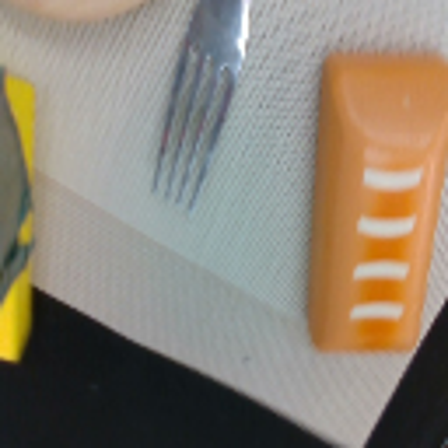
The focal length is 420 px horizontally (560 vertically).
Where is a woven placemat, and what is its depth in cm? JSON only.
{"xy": [176, 264], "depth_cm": 19.9}
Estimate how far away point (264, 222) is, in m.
0.19
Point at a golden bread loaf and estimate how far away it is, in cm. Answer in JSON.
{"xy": [379, 201], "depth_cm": 16.3}
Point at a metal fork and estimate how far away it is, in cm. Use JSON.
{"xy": [197, 103], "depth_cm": 17.4}
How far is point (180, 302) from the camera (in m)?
0.21
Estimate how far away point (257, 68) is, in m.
0.17
